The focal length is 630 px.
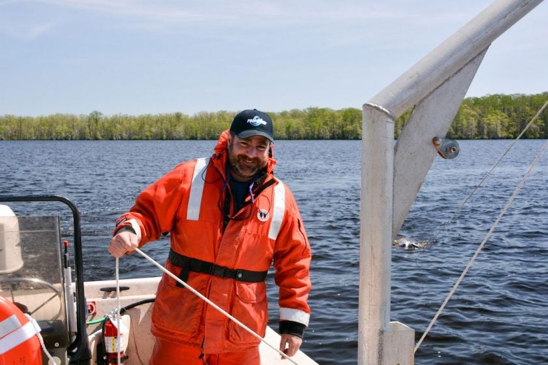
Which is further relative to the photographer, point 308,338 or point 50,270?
point 308,338

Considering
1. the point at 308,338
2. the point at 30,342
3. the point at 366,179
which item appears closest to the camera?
the point at 366,179

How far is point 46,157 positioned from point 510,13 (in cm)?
4974

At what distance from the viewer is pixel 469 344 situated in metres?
7.67

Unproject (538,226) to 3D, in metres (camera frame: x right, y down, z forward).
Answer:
(6.83, 1.13, 16.18)

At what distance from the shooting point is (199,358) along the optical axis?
3.02 m

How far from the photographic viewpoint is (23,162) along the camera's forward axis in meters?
40.4

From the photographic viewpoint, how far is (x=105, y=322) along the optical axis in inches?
158

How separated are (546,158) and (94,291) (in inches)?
1597

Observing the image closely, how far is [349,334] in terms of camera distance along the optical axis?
26.1 feet

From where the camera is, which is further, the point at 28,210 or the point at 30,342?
the point at 28,210

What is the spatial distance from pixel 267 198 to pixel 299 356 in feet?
3.14

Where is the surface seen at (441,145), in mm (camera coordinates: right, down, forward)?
(559, -125, 2097)

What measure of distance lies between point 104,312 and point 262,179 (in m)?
2.02

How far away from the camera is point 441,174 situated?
29.7 metres

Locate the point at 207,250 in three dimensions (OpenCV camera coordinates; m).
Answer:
(-0.32, 0.32, 2.97)

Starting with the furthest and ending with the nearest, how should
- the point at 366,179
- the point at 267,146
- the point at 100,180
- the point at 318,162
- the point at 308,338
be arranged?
the point at 318,162 > the point at 100,180 > the point at 308,338 > the point at 267,146 > the point at 366,179

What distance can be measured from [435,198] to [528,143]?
58.8 meters

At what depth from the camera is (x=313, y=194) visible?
22.6 meters

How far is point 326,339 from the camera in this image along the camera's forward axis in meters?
7.82

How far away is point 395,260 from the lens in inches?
467

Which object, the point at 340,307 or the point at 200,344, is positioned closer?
the point at 200,344

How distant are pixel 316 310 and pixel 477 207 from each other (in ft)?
40.0
